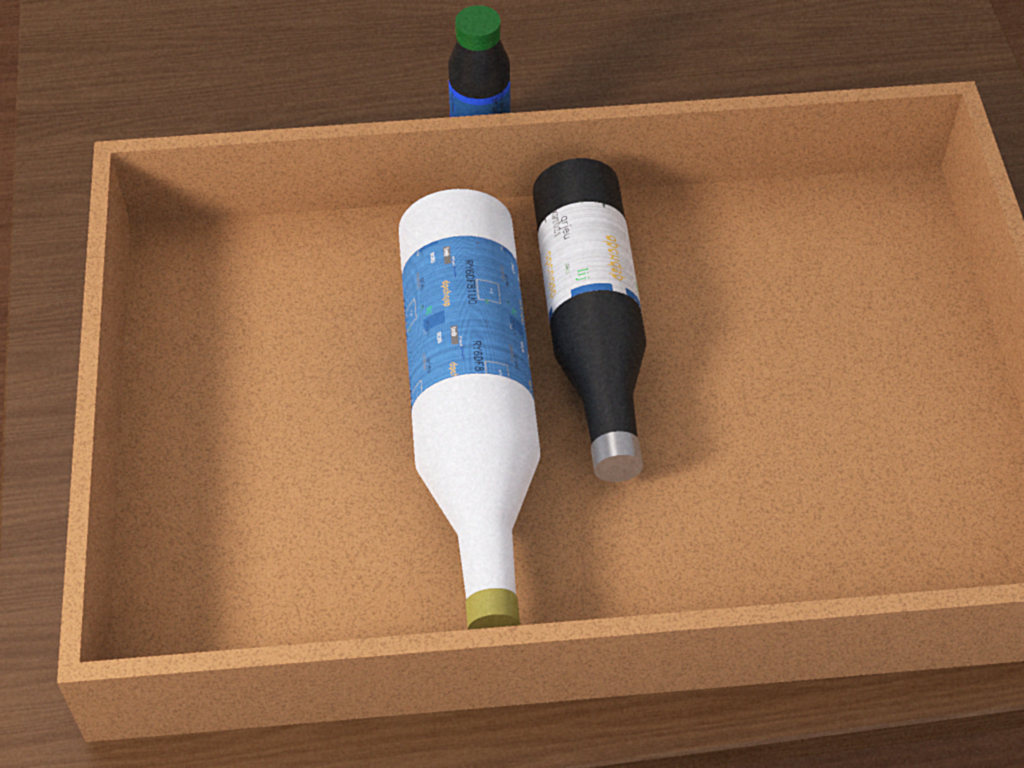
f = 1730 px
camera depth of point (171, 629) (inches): 40.3
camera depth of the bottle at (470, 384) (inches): 40.7
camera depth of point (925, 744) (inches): 65.1
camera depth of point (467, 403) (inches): 40.4
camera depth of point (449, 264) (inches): 42.9
